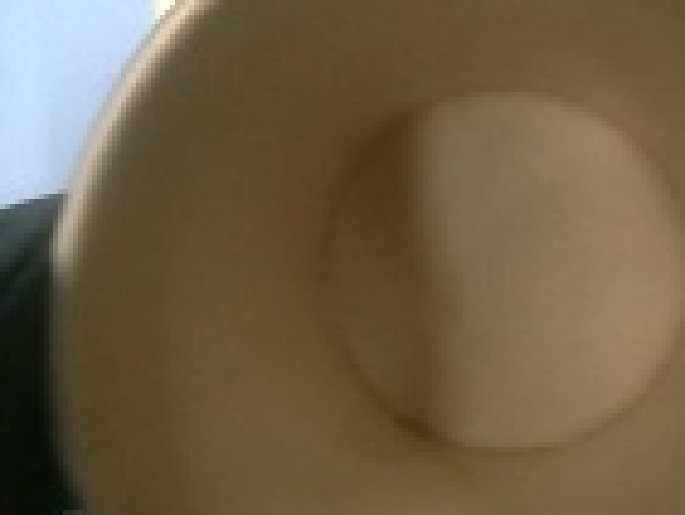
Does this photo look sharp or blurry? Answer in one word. Blurry
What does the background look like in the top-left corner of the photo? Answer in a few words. plain pale blue
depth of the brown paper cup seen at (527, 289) 15.5 centimetres.
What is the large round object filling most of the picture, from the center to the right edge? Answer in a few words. the inside of a brown cup
